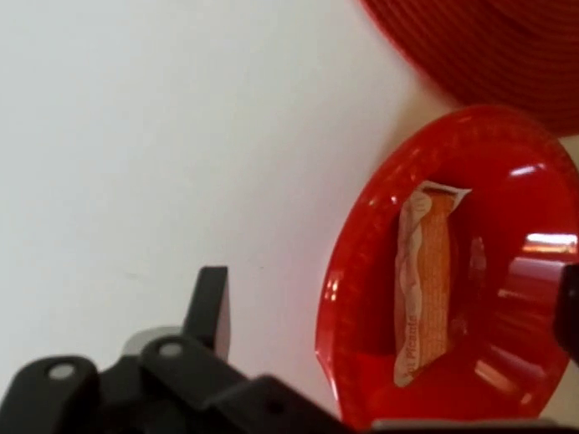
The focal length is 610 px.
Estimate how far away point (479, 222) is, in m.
0.270
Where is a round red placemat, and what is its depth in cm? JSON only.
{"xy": [542, 2], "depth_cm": 28.2}
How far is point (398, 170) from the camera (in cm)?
20.0
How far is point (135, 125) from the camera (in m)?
0.194
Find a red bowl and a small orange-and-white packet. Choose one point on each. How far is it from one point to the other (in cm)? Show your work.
Red bowl: pixel (483, 150), depth: about 22.5 cm
Small orange-and-white packet: pixel (423, 245), depth: about 25.7 cm
Offset across the image: about 3.9 cm
Depth offset = 25.7 - 22.5 = 3.2 cm
Total distance = sqrt(offset across the image^2 + depth offset^2) = sqrt(3.9^2 + 3.2^2) = 5.0 cm
